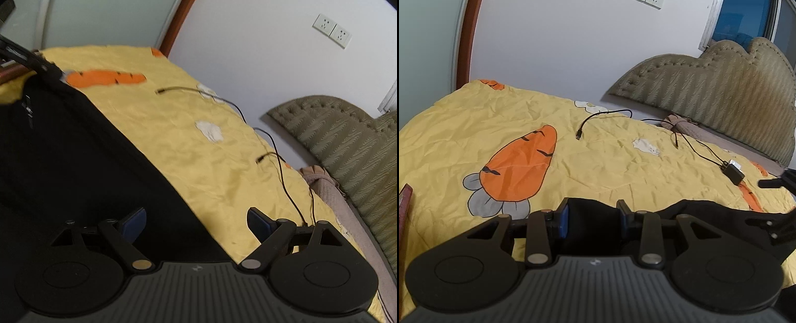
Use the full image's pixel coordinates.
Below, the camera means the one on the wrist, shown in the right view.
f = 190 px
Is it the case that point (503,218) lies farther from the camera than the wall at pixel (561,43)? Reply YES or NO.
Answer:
NO.
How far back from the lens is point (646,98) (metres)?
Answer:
Approximately 0.871 m.
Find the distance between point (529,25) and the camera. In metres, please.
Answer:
Approximately 0.678 m.
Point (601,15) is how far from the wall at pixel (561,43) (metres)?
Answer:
Approximately 0.226 m.
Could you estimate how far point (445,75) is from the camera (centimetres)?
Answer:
Approximately 61.2 cm.
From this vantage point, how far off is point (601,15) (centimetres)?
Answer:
Approximately 67.4 cm.
